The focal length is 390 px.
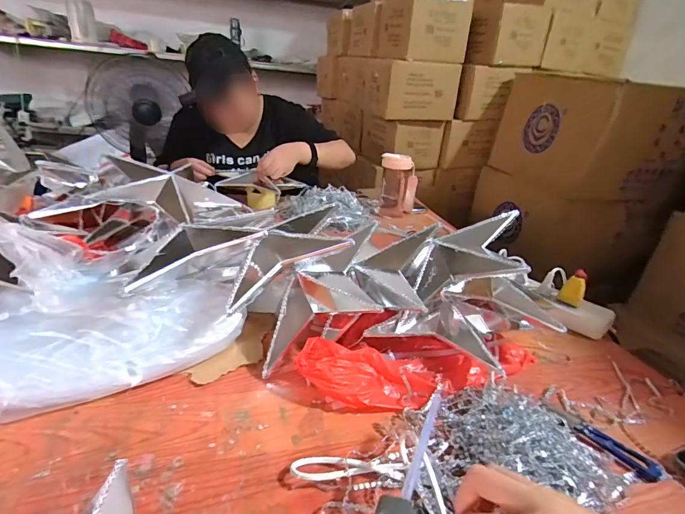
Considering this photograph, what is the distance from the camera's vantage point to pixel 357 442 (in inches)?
15.95

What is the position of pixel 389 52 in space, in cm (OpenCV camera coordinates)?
(24.6, -108.2, 203.5)

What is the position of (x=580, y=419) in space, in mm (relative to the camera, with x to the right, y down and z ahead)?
(283, 193, 458)

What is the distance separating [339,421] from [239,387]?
0.417 feet

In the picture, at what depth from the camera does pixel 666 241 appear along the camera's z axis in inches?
83.43

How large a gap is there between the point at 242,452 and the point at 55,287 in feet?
1.038

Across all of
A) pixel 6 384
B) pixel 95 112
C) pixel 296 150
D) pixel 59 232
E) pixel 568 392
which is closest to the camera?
pixel 6 384

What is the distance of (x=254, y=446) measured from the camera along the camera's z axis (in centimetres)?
38.9

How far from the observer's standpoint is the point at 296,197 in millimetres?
1162

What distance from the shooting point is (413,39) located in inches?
72.08

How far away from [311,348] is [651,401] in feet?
1.473

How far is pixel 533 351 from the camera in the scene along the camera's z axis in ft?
1.933

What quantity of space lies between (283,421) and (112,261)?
15.77 inches

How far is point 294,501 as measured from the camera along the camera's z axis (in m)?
0.340

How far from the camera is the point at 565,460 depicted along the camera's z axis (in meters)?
0.358

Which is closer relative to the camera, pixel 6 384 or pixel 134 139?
pixel 6 384

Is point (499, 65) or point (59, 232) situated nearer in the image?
point (59, 232)

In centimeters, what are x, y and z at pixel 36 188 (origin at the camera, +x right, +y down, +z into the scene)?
(-70.3, -15.8, 88.5)

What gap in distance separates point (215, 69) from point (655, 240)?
2.415 meters

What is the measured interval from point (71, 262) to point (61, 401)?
204 millimetres

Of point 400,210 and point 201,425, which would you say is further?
point 400,210

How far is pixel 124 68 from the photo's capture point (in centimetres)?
167.0

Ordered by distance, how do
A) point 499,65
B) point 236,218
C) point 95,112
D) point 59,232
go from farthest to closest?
point 499,65 > point 95,112 > point 59,232 > point 236,218
